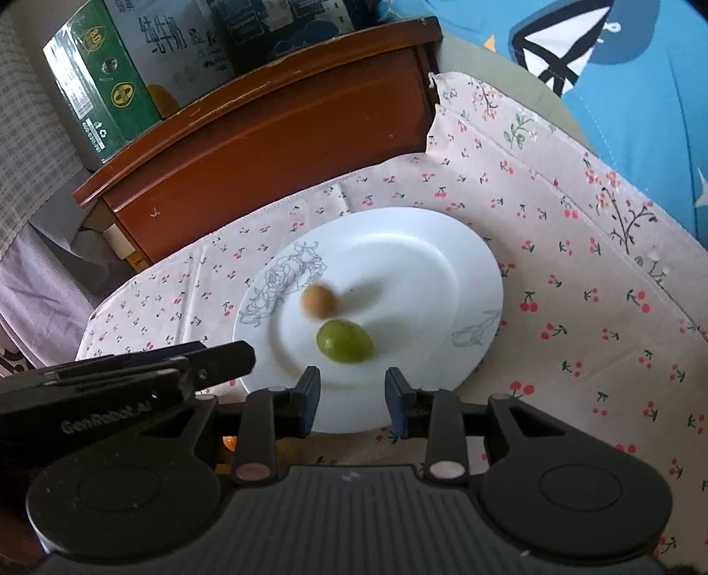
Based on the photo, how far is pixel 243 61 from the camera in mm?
470

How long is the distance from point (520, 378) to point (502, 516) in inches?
5.93

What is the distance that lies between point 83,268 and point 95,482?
2.161ft

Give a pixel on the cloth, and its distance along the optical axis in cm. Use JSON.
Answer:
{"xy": [575, 287], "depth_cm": 19.5}

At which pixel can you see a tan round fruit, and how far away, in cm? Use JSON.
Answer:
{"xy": [318, 300], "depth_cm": 24.4}

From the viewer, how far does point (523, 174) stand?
227mm

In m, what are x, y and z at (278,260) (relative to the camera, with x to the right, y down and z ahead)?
(-0.067, -0.034, 0.304)

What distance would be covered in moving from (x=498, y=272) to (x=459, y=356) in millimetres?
69

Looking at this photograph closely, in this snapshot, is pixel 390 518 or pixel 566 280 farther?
pixel 566 280

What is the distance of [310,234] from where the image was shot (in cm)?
31.3

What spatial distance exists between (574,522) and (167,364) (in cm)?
13.3

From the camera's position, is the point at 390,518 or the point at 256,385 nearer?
the point at 390,518

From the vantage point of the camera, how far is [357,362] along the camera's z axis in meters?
0.213

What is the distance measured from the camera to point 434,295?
0.757 ft

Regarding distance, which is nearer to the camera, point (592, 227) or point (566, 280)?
point (592, 227)

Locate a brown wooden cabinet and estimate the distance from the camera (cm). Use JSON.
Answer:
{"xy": [275, 128], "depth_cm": 33.4}

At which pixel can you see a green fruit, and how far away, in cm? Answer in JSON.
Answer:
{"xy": [344, 340], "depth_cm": 20.5}

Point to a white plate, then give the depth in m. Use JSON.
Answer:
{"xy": [420, 247], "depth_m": 0.265}

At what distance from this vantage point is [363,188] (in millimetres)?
361

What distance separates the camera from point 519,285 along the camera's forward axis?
0.216 meters

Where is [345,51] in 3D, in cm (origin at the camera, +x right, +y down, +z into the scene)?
(-0.4, -25.3, 27.1)

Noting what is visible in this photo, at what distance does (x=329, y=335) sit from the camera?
207mm
